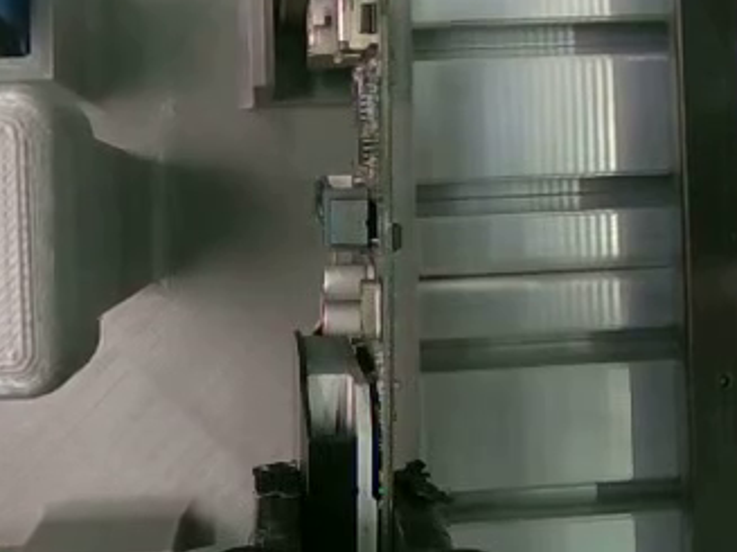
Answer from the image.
> How much distance separates the camera from point (93, 323)? Answer in a sentence.
Measured from the camera, point (93, 323) is 9.2 centimeters away.
> Any card in view? (yes/no)
Yes
> How far does the camera sit from point (645, 420)? Answer in a sentence.
The z-distance from the camera to point (645, 420) is 23.9 centimeters.
